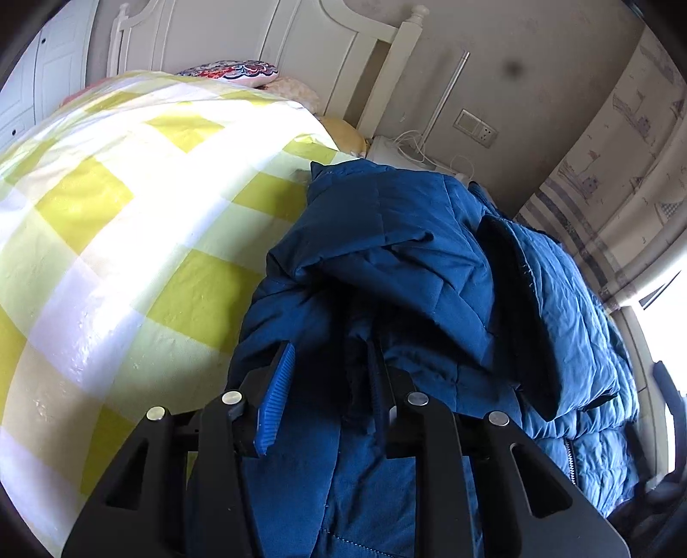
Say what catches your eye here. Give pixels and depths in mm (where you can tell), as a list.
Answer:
- wall socket (476,124): 768 mm
- white headboard (265,34)
- patterned pillow (232,70): 495 mm
- curtain (609,179)
- large blue padded jacket (386,240): 115 mm

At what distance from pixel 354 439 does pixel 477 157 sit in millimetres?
1080

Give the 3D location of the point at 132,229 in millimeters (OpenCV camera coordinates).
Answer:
(-116, -30, 108)

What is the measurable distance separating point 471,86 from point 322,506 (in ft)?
3.568

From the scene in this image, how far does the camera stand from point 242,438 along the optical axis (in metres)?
0.061

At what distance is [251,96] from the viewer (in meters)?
0.216

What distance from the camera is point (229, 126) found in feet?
0.598

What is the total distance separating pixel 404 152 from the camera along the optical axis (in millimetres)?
805

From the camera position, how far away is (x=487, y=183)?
36.51 inches

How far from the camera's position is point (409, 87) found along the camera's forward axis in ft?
2.376

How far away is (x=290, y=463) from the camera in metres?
0.082

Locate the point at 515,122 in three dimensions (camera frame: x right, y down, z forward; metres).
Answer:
(0.647, -0.615, 0.708)

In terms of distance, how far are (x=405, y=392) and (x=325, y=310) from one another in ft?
0.183

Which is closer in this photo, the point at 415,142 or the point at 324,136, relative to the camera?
the point at 324,136

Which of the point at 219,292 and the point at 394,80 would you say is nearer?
the point at 219,292

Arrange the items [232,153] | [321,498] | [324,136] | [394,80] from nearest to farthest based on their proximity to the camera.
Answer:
[321,498]
[232,153]
[324,136]
[394,80]

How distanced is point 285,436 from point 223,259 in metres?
0.104

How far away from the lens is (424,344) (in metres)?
0.110
